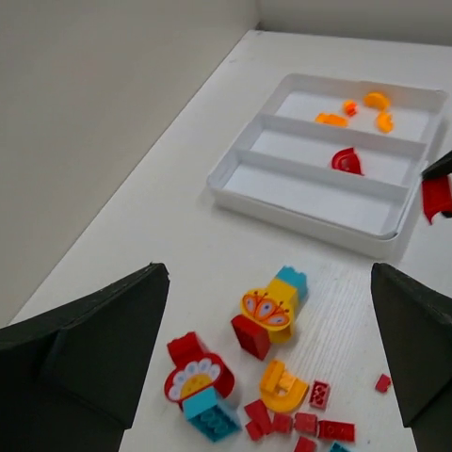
Since the red stepped brick at (320, 390) won't move, the teal brick at (207, 411) must go to the right in the image to meet it.
Going from the red block at (253, 336) to the teal brick at (207, 411) in camera left/right, up/down and forward/back terms: 40 mm to the left, 62 mm down and 28 mm back.
